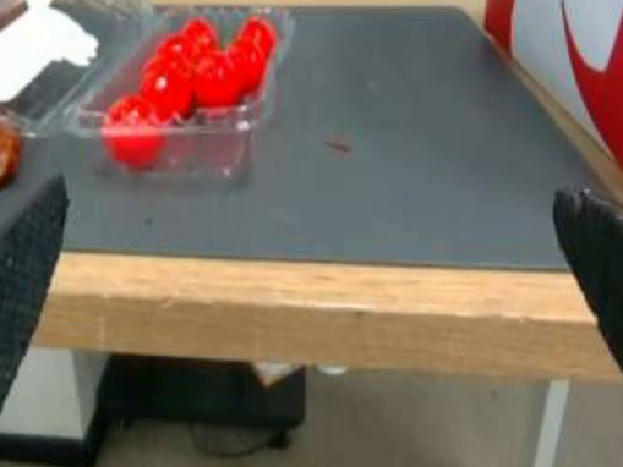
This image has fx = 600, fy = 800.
Query: How far are pixel (218, 449) and pixel (454, 361) from each other?
A) 1.067 meters B) 2.170 meters C) 1.521 meters
Result: A) 1.067 meters
Query: What's the range from the camera to pixel (534, 153)?
A) 0.336 meters B) 0.630 meters
Result: A) 0.336 meters
Query: what's the real distance pixel (22, 5) to pixel (539, 138)
A) 1.486 meters B) 0.709 meters C) 0.338 meters
Result: C) 0.338 meters
Query: What's the z-distance of pixel (218, 449) from the camera?
A) 1.796 meters B) 1.232 meters C) 2.619 meters
Result: B) 1.232 meters
Query: Which of pixel (260, 226) and pixel (539, 138) is at the front, depth-wise?
A) pixel (260, 226) B) pixel (539, 138)
Result: A) pixel (260, 226)
Query: Estimate how far from the lens pixel (4, 171) is.
A) 0.286 meters B) 1.336 meters C) 0.132 meters D) 0.618 meters
Result: A) 0.286 meters
